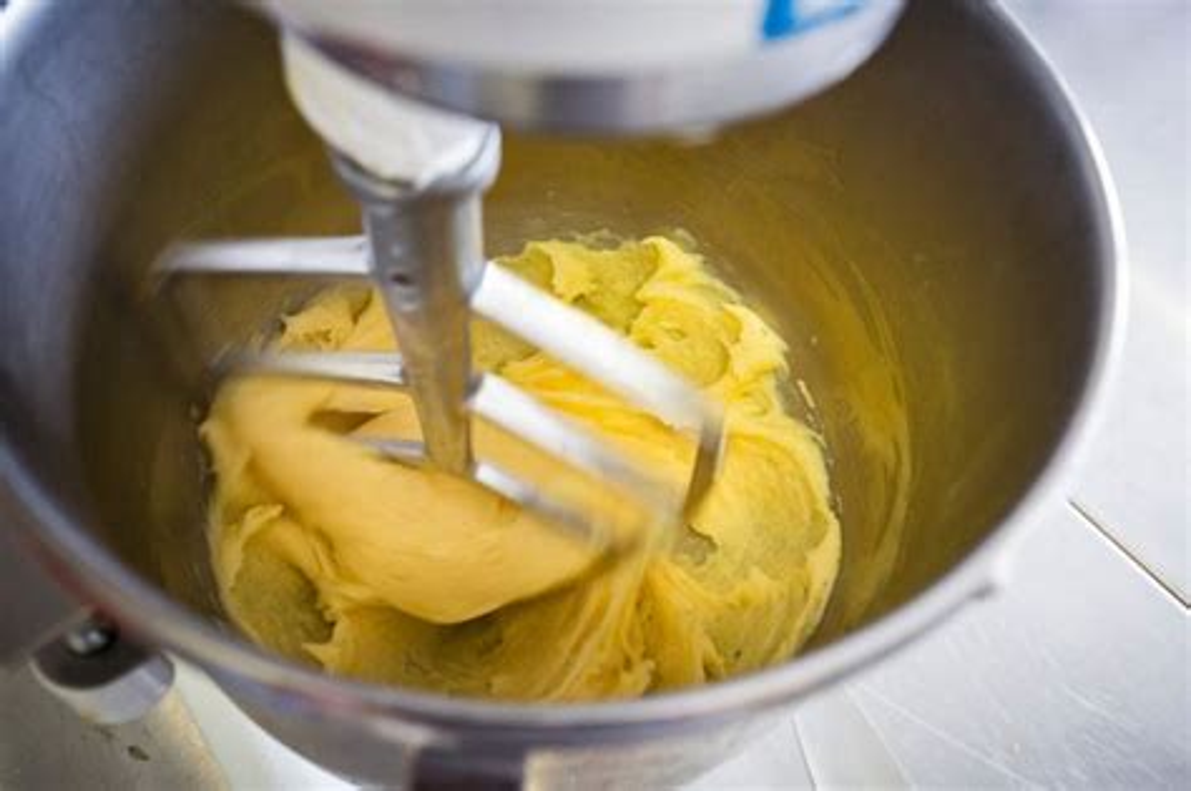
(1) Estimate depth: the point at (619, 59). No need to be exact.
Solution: 43 centimetres
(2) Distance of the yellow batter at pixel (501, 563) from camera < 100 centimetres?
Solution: yep
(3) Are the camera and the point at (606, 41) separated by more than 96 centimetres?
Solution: nope
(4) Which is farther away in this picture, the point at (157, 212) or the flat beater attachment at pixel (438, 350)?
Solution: the point at (157, 212)
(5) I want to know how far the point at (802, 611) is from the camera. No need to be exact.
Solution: 74 centimetres
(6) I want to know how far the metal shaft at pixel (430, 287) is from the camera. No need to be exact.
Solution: 56 centimetres
